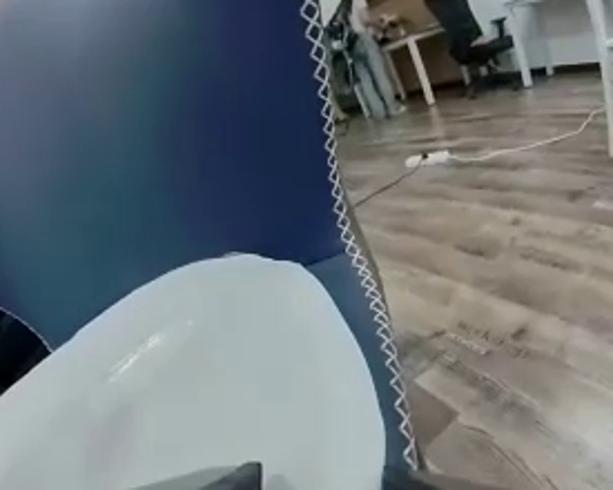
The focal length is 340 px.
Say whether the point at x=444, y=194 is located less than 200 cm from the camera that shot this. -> yes
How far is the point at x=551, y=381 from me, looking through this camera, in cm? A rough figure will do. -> That's 39 cm.
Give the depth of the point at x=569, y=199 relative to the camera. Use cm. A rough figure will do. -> I'd estimate 74 cm.
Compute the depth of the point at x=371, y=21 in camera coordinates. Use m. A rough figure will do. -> 2.69 m or so.
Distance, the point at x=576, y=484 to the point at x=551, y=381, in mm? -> It's about 157 mm.
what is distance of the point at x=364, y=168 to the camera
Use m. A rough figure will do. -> About 1.73 m from the camera.
